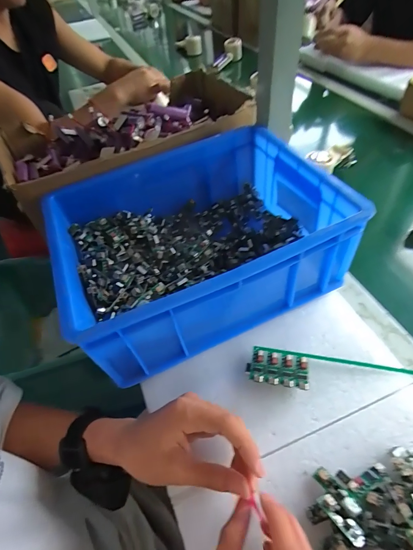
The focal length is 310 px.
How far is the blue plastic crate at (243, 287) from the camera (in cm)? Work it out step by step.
Endpoints: (63, 338), (361, 195)
Real span ~ 44.3 cm
Span in pixels = sqrt((361 - 63)**2 + (338 - 195)**2) = 331 px
Distance from the camera = focal length * real span / span in pixels = 310 * 44.3 / 331 = 41.5 cm
